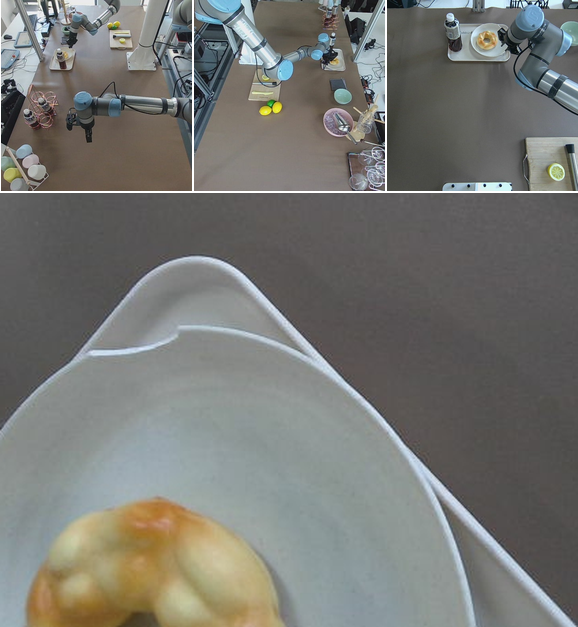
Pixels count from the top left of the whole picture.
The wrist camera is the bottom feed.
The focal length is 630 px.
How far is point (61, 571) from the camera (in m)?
0.198
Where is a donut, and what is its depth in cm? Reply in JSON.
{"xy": [154, 599], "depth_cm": 18.9}
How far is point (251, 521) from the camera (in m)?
0.219
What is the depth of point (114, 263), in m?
0.267
